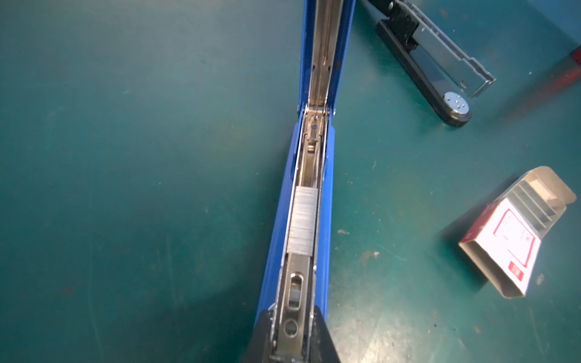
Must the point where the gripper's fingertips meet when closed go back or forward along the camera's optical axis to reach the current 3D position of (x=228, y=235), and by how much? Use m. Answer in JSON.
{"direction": "forward", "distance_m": 0.027}

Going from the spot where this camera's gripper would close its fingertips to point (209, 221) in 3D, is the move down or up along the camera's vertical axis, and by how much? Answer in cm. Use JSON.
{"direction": "up", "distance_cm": 3.6}

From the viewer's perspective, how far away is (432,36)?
0.675 feet

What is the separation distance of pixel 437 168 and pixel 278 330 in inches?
7.15

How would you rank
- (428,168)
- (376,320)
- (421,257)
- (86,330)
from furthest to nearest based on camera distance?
(428,168) > (421,257) > (376,320) > (86,330)

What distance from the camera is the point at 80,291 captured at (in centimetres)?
9.8

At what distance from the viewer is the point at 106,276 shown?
0.102 metres

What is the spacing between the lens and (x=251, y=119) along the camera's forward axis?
0.156 metres

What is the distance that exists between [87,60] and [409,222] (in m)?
0.260

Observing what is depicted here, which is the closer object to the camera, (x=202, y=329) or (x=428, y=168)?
(x=202, y=329)

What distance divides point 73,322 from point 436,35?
340 mm

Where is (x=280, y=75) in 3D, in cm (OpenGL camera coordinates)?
(-0.6, 10.0, -18.1)

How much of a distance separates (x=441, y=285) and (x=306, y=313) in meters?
0.115

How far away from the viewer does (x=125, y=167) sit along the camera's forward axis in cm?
12.4

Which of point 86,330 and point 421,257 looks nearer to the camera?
point 86,330

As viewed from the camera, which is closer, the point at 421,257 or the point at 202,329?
the point at 202,329

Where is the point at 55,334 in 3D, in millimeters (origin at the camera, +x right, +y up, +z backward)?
(-104, -58, -90)

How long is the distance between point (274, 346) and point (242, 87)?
0.167 m

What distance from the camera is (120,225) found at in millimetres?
112

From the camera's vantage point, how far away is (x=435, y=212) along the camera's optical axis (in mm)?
158

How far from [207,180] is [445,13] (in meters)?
0.408

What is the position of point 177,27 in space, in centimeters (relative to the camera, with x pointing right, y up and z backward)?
(-9.6, 13.8, -17.9)

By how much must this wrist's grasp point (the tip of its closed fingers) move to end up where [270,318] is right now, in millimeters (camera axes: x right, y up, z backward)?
(-5, 10, 22)

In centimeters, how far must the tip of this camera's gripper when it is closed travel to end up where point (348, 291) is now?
4.7

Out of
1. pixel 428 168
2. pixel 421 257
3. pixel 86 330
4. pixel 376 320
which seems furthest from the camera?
pixel 428 168

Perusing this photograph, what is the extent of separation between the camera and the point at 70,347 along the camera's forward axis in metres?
0.090

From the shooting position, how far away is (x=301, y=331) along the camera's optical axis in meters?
0.072
